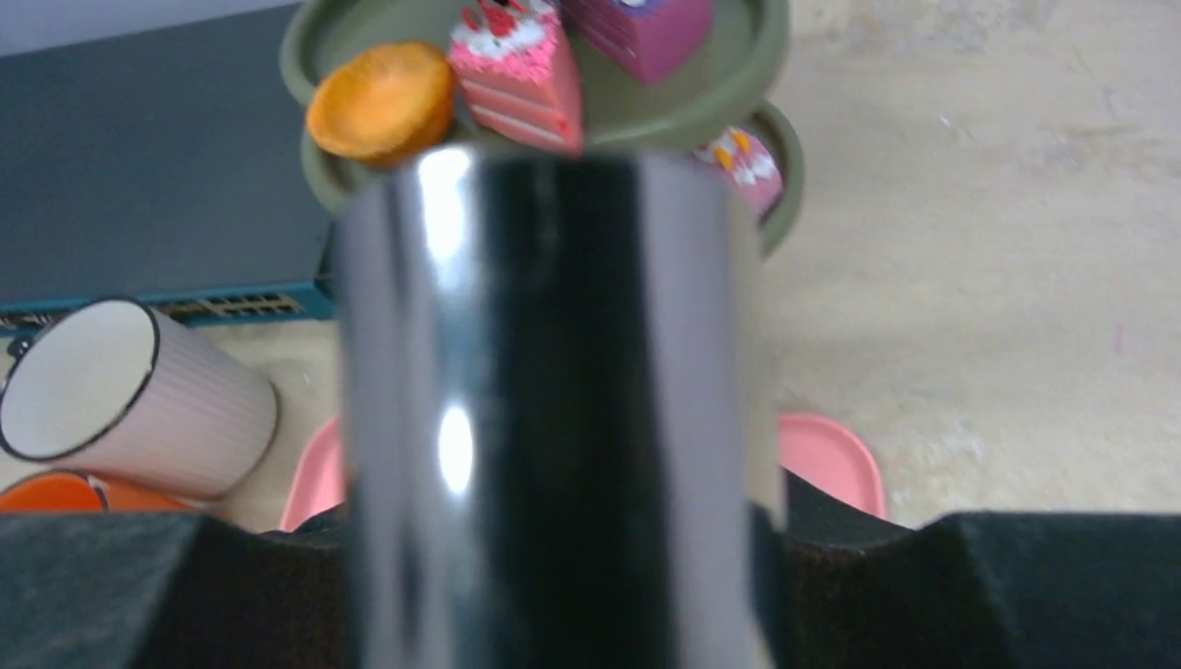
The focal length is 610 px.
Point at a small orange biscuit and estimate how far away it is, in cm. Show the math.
Position in the image: (379, 110)
Edges: (315, 140), (451, 72)
Size in pixels = sqrt((451 - 315)^2 + (140 - 72)^2) = 152 px
True size ≈ 6.0 cm
Depth = focal length * true size / size in pixels = 610 * 6.0 / 152 = 24.1 cm
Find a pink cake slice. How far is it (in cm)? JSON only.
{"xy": [514, 68], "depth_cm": 20.8}
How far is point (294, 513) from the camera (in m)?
0.332
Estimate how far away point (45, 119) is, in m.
0.503
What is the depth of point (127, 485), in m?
0.292
